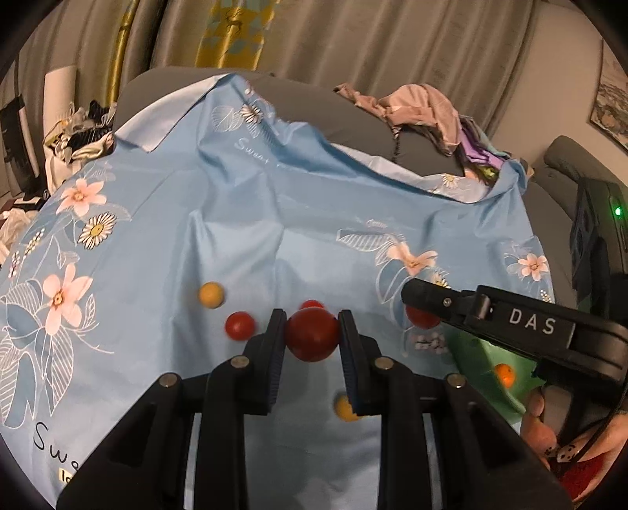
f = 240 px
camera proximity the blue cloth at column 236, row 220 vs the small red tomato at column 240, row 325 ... The small red tomato.
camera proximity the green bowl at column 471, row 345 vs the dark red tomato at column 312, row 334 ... The dark red tomato.
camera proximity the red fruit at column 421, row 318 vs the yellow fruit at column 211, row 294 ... The red fruit.
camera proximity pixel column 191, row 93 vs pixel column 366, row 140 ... Pixel column 191, row 93.
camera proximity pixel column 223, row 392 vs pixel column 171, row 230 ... Pixel column 223, row 392.
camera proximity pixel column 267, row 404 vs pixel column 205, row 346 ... Pixel column 267, row 404.
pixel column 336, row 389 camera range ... 201 mm.
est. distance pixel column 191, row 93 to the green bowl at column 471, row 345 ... 648 mm.
